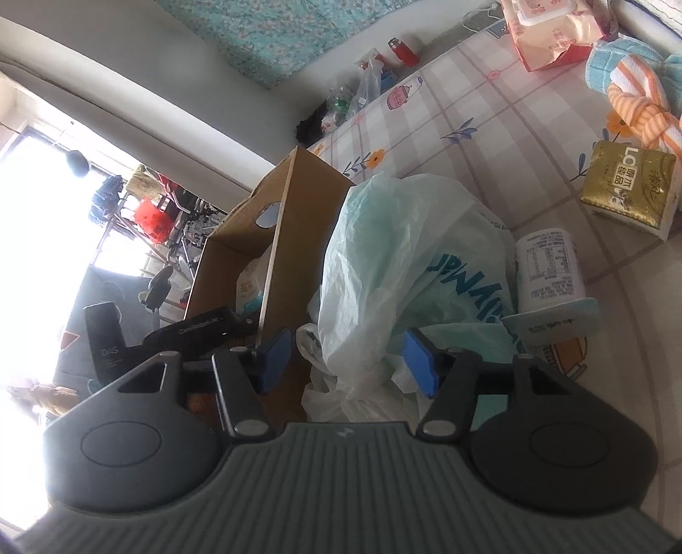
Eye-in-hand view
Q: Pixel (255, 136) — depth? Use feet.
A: 5.7 feet
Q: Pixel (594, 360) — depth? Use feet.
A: 0.6 feet
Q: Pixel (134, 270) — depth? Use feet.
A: 8.4 feet
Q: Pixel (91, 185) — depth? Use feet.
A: 7.8 feet
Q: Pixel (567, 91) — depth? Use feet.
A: 0.8 feet
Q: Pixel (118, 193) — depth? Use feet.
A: 7.3 feet
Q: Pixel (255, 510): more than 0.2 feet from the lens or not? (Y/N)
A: N
